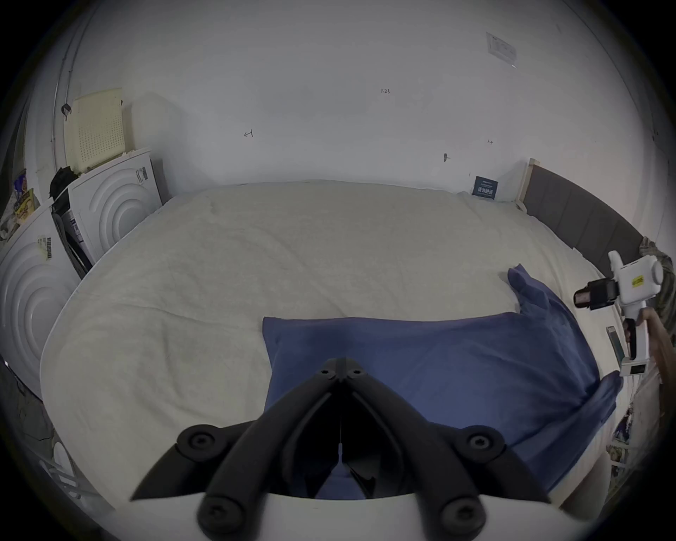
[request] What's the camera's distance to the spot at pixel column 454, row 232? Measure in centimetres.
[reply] around 49.9 cm
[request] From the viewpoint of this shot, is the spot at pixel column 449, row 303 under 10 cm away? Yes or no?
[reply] no
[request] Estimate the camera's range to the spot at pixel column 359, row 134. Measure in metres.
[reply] around 0.789 m
